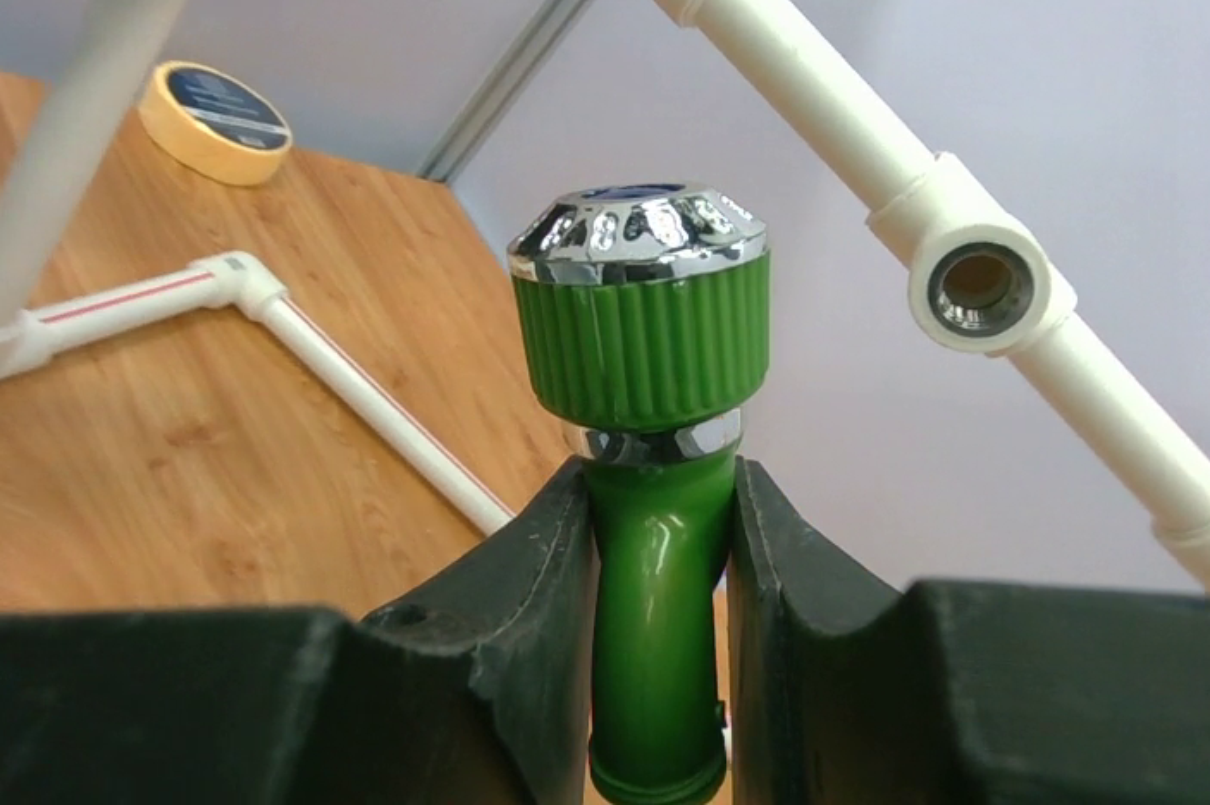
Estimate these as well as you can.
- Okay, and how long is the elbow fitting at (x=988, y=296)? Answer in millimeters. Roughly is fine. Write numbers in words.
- Fifty-nine millimetres.
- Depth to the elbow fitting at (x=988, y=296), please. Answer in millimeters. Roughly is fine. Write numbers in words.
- Two hundred eight millimetres.
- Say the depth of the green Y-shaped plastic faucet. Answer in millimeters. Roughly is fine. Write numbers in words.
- Ninety-two millimetres.
